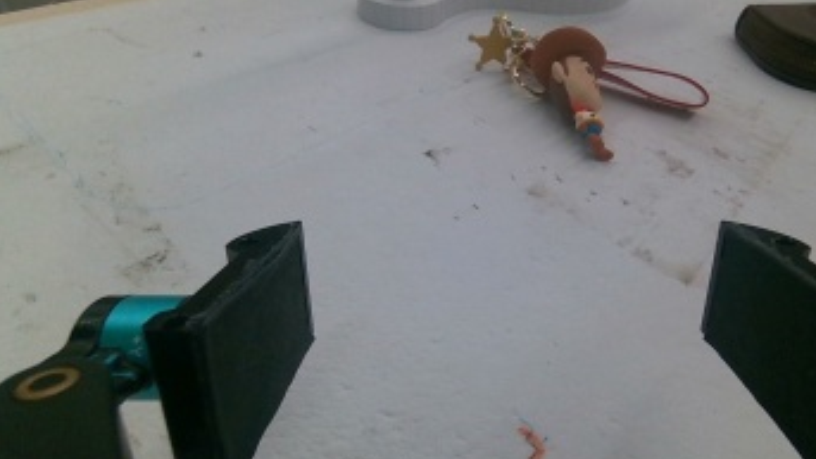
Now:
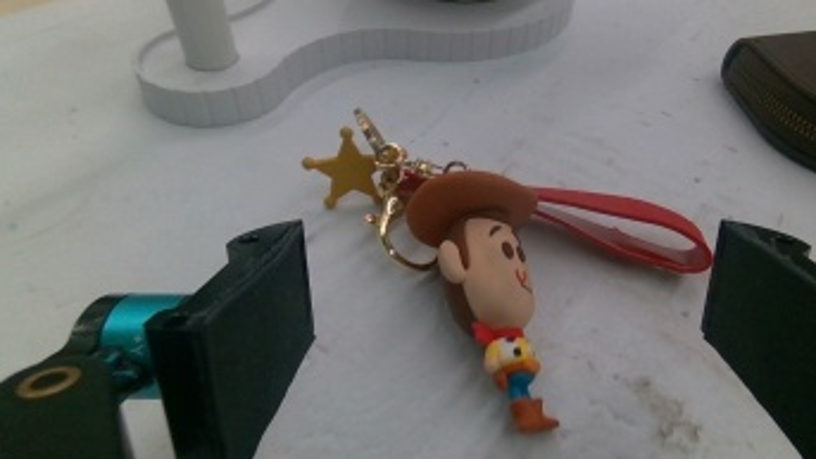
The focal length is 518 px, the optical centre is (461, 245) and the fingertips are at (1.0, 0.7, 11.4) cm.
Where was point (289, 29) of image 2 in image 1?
out of view
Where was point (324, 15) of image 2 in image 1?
out of view
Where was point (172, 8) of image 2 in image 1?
out of view
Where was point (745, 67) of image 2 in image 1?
[750, 22]
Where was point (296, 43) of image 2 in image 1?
out of view
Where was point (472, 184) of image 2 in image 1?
[571, 35]
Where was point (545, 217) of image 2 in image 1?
[609, 76]
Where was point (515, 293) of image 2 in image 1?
[592, 91]
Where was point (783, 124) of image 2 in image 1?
[774, 57]
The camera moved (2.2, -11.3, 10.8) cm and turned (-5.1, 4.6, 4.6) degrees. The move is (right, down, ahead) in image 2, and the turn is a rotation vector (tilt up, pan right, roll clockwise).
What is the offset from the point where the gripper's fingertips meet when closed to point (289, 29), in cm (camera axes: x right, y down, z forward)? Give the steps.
Same point in image 1: out of view, so can't triangulate
Estimated depth ≈ 23.0 cm
Right of the camera = (x − centre x) × depth ÷ focal length = (289 − 461) × 23.0 ÷ 518 = -7.6 cm
Down from the camera = (y − centre y) × depth ÷ focal length = (29 − 245) × 23.0 ÷ 518 = -9.6 cm
Offset = (right, down, depth) − fingertips = (-7.6, -9.6, 23.0) − (1.0, 0.7, 11.4) = (-8.6, -10.3, 11.6) cm
If I closed now, would that point be between the fingertips? no
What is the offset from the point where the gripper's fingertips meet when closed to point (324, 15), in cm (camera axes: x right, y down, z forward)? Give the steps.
Same point in image 1: out of view, so can't triangulate
Estimated depth ≈ 24.2 cm
Right of the camera = (x − centre x) × depth ÷ focal length = (324 − 461) × 24.2 ÷ 518 = -6.4 cm
Down from the camera = (y − centre y) × depth ÷ focal length = (15 − 245) × 24.2 ÷ 518 = -10.7 cm
Offset = (right, down, depth) − fingertips = (-6.4, -10.7, 24.2) − (1.0, 0.7, 11.4) = (-7.4, -11.4, 12.8) cm
If I closed now, would that point be between the fingertips? no
